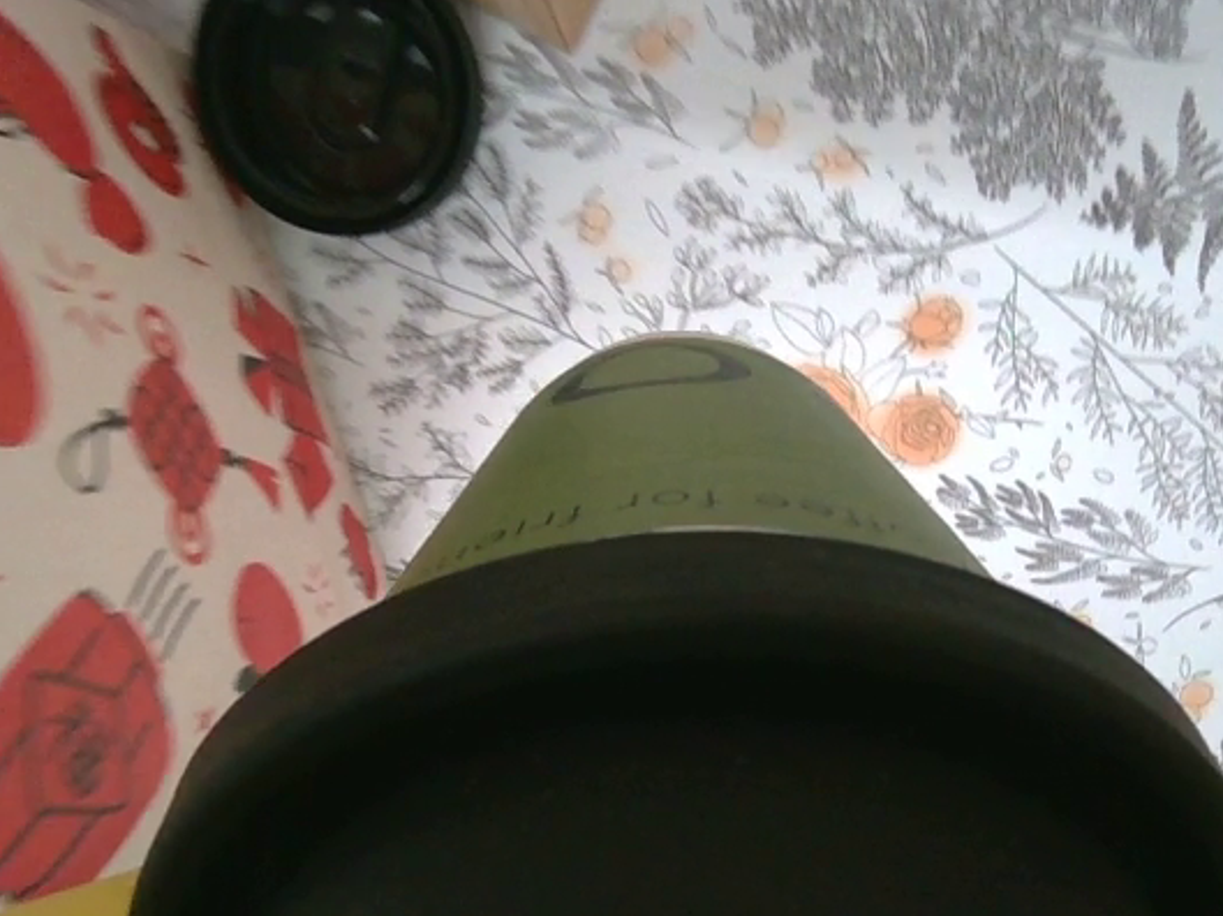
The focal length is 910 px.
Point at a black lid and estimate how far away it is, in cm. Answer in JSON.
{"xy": [341, 84], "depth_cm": 29.7}
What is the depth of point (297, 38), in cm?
28.7
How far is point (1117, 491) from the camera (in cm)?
34.6
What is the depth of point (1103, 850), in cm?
6.2
